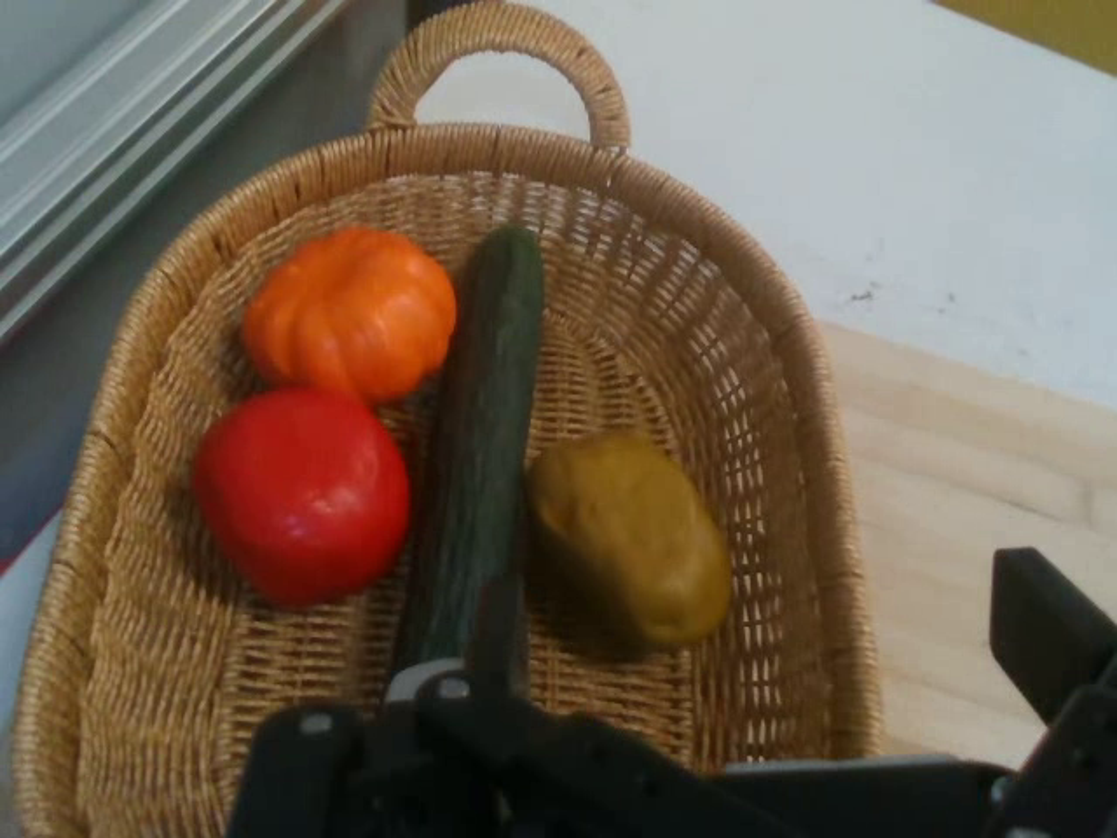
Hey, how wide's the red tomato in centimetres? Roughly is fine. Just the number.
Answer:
7
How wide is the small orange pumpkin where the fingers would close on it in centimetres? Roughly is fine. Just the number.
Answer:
8
